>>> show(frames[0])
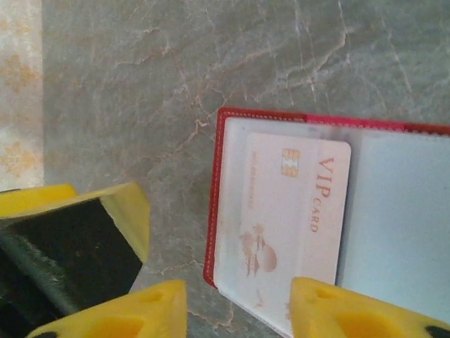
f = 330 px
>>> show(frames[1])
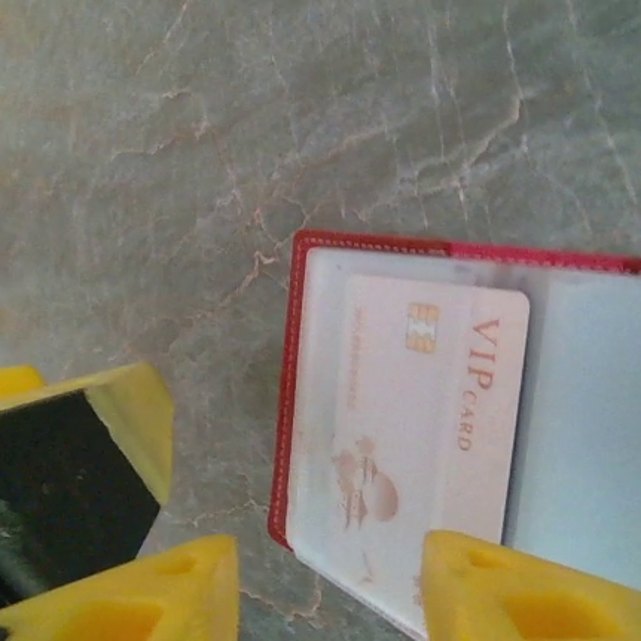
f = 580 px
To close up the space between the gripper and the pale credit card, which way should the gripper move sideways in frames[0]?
Right
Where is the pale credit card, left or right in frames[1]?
Right
